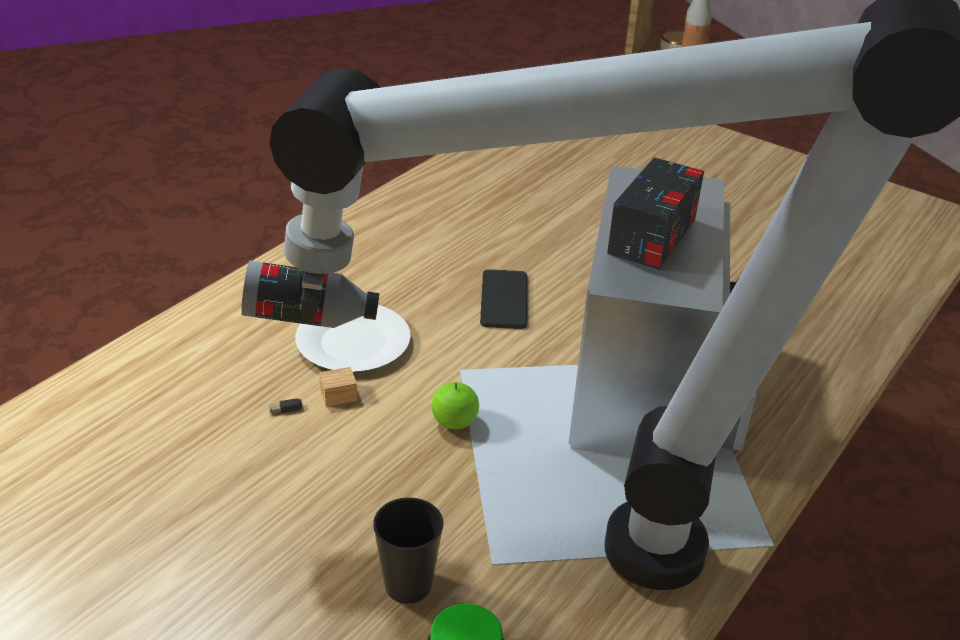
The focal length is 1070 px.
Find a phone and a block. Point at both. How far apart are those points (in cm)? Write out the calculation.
Phone: pixel (504, 299), depth: about 162.8 cm
Block: pixel (338, 386), depth: about 141.4 cm
Offset in the image plane: about 25.4 cm
Depth offset = 162.8 - 141.4 = 21.4 cm
Distance = sqrt(offset in the image plane^2 + depth offset^2) = sqrt(25.4^2 + 21.4^2) = 33.2 cm
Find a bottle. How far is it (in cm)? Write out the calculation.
Location: (286, 292)
Opposite edges: (244, 287), (377, 306)
Span in the image = sqrt((377 - 244)^2 + (306 - 287)^2) = 134 px
Actual span: about 14.2 cm
Distance from the camera = focal length * actual span / span in the image = 1070 * 14.2 / 134 = 113.4 cm
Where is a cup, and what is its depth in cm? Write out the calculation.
Location: (408, 531)
Opposite edges: (403, 498), (422, 599)
Span in the image = sqrt((422 - 403)^2 + (599 - 498)^2) = 103 px
Actual span: about 11.3 cm
Distance from the camera = focal length * actual span / span in the image = 1070 * 11.3 / 103 = 117.4 cm
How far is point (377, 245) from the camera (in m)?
1.75
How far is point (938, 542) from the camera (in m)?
2.28
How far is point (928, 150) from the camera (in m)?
3.75
